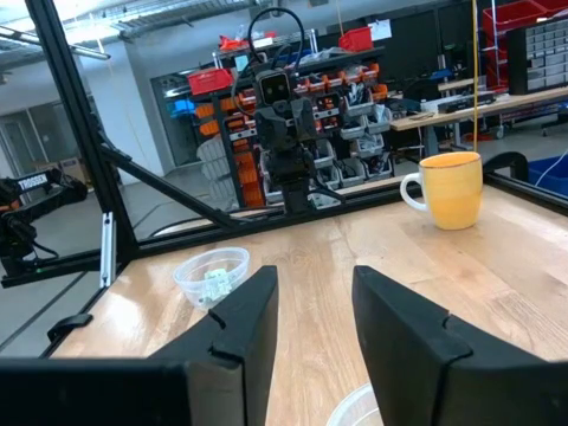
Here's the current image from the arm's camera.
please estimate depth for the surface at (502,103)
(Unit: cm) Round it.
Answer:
That's 213 cm.
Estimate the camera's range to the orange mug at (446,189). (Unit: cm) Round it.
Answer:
Approximately 54 cm.
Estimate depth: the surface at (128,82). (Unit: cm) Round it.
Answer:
I'd say 509 cm.
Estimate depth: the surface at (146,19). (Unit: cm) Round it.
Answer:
Looks like 486 cm.
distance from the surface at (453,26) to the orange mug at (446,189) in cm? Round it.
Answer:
Close to 406 cm.
